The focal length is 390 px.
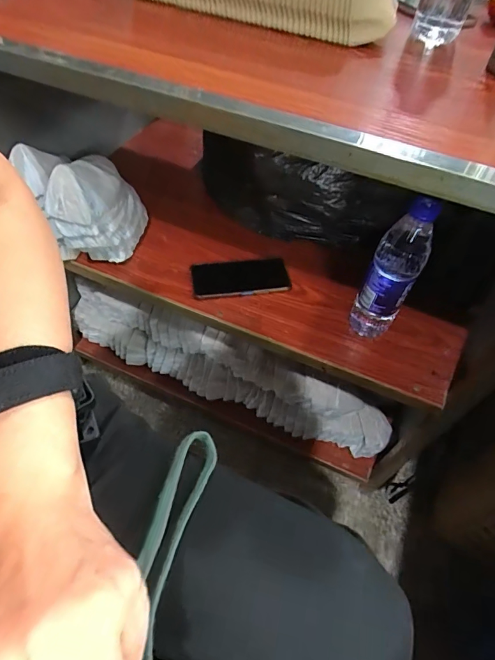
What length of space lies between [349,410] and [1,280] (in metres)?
0.68

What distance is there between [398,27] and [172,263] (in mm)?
469

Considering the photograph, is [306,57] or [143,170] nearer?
[306,57]

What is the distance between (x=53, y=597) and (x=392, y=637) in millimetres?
182

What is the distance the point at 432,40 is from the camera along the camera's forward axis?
20.60 inches

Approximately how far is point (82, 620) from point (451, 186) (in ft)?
1.22

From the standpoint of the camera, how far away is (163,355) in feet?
2.94

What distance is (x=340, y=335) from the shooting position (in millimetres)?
621

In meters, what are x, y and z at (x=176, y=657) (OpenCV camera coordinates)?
(-0.041, 0.187, 0.226)

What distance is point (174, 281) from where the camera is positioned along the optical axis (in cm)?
67.1

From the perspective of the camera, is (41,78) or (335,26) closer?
(41,78)

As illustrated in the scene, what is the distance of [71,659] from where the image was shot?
13.9 cm

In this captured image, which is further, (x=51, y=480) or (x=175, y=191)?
(x=175, y=191)

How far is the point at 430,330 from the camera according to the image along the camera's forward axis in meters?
0.65

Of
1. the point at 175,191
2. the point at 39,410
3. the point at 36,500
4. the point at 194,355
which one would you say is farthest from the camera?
the point at 194,355

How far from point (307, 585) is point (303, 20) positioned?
1.948ft

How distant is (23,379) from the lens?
0.676ft

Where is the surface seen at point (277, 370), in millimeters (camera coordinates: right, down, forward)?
(61, 82, 797)

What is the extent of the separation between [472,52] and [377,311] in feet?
1.16

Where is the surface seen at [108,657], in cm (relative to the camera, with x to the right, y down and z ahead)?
(-5.2, 12.2, 14.7)

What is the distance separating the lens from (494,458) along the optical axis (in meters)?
0.67

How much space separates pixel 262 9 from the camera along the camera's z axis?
0.50m

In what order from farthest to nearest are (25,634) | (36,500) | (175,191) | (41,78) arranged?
(175,191)
(41,78)
(36,500)
(25,634)
